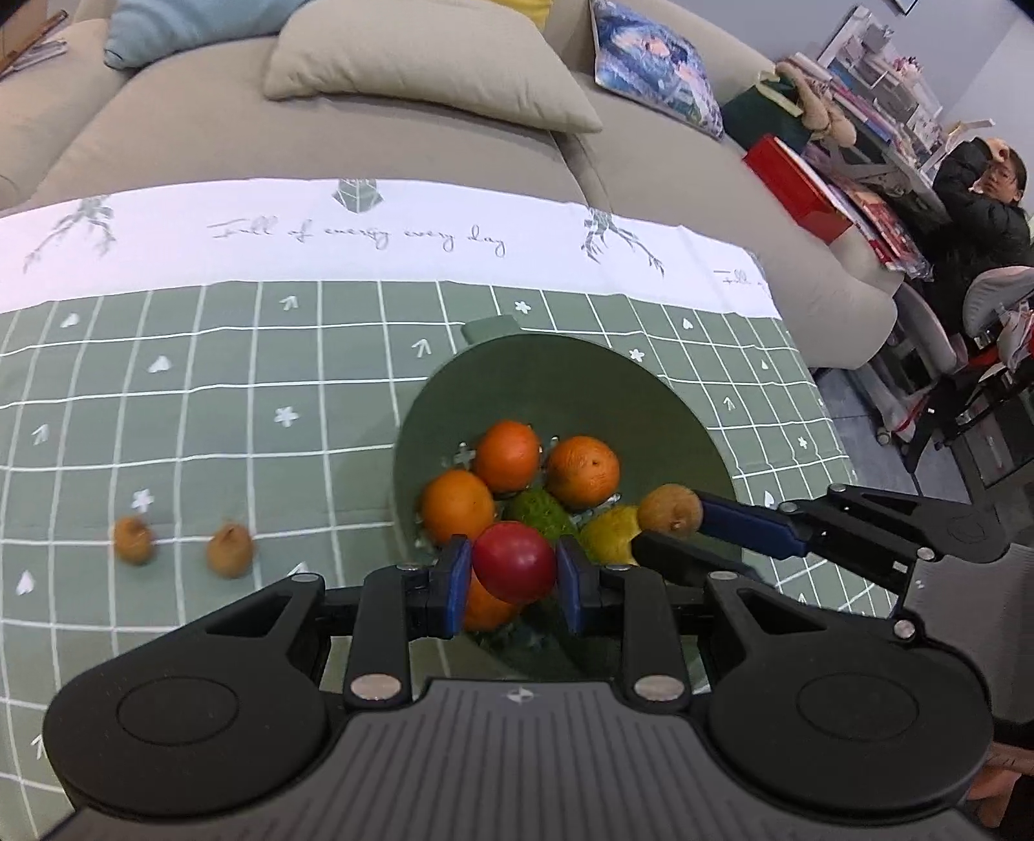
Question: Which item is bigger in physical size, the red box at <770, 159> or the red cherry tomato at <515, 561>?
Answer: The red box

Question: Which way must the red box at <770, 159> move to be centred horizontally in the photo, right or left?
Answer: Left

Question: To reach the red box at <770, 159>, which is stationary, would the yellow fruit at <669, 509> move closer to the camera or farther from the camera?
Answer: Farther

